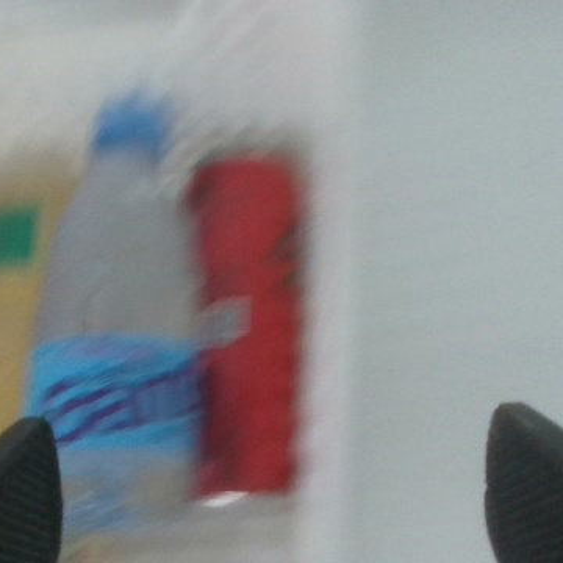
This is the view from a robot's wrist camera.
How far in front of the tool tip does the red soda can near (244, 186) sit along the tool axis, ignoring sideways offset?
Roughly 7.6 in ahead of the tips.
